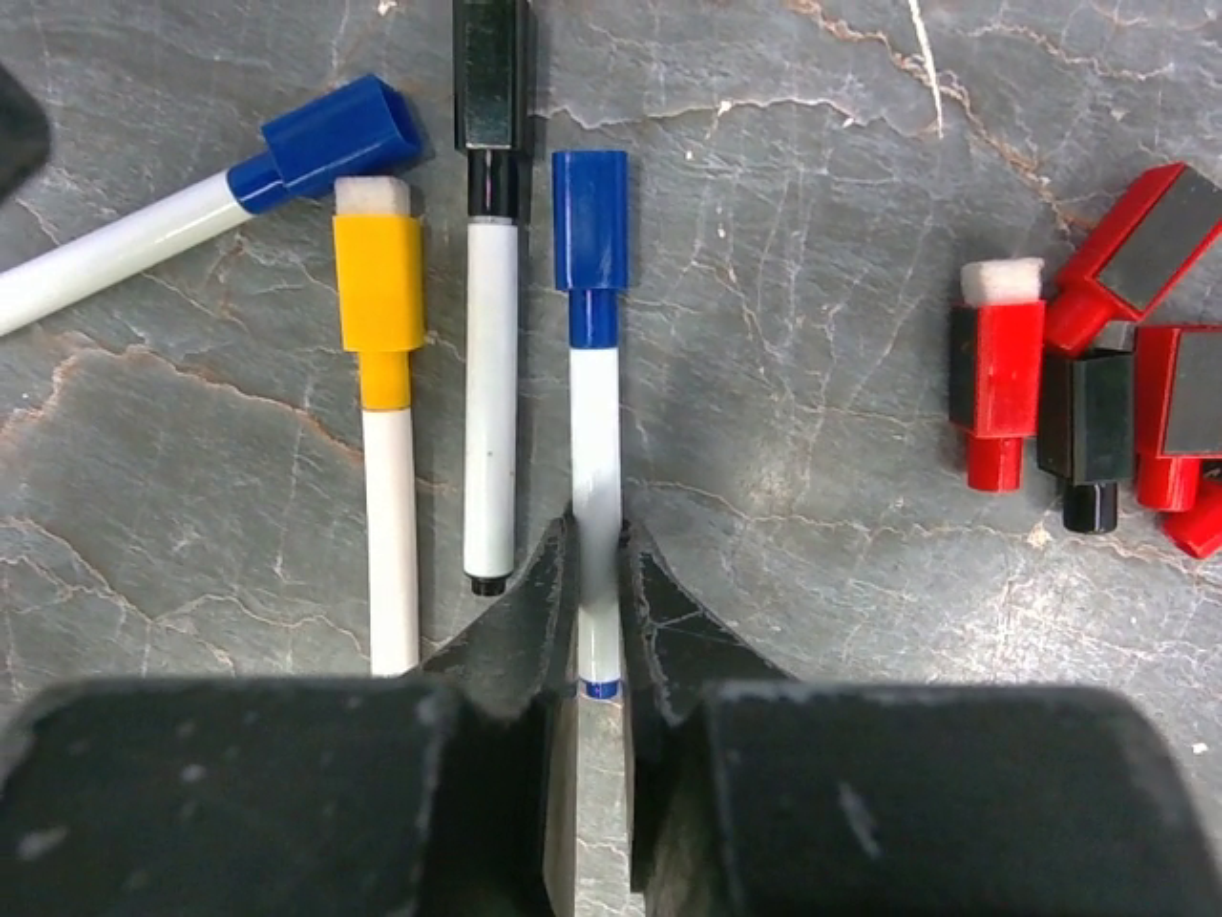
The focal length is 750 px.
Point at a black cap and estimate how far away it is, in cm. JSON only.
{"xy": [489, 27], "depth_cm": 12.2}
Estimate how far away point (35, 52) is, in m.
0.137
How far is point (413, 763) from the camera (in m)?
0.032
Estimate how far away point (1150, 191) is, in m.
0.124
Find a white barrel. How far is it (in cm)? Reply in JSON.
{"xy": [121, 249], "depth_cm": 13.6}
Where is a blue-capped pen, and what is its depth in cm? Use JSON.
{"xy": [587, 176], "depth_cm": 12.6}
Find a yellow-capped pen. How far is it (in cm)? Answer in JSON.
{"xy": [379, 272], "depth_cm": 13.2}
